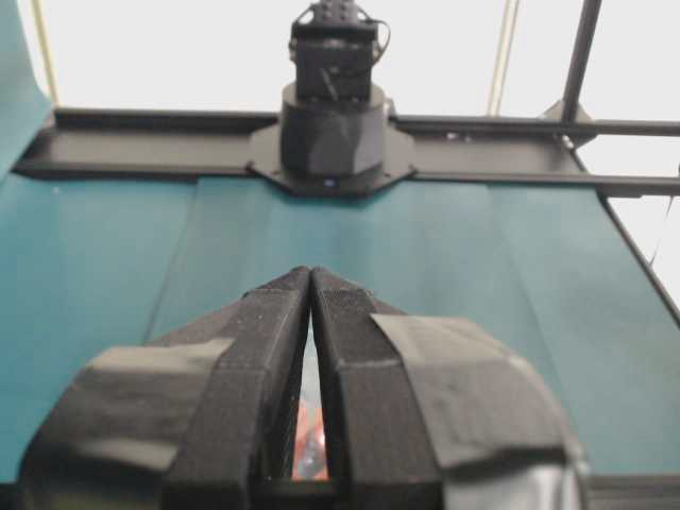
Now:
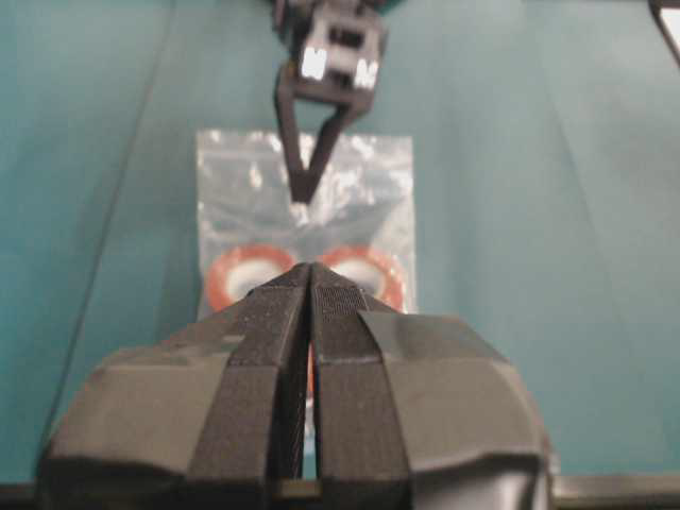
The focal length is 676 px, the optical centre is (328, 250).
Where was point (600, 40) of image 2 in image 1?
[558, 225]
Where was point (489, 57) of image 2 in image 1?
[463, 239]
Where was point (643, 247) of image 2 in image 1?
[603, 390]
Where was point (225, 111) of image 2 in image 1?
[238, 284]
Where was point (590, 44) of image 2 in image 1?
[549, 227]
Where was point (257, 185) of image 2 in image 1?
hidden
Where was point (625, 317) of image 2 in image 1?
[591, 449]
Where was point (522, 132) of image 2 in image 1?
[493, 298]
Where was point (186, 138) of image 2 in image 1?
[204, 306]
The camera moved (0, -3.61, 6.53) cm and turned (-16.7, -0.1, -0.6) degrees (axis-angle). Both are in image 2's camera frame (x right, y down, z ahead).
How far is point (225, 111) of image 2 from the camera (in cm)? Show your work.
Same point in image 1: (238, 284)
Lens distortion: small
Without the rotation = (238, 284) rotated by (16.7, 0.1, 0.6) degrees = (237, 83)
Parallax in y = 83 − 111 = -28 px
Pixels from centre = 83 − 250 = -167 px
Depth = (focal length × move down − pixels from centre × move ahead) / parallax = (676 × (-3.61) − (-167) × 6.53) / (-28) = (-2440.36 − (-1090.51)) / (-28) = -1349.85 / (-28) = 48.2 cm
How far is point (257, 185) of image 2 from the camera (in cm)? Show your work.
Same point in image 1: hidden, so can't triangulate
Depth by eye ≈ 43.4 cm
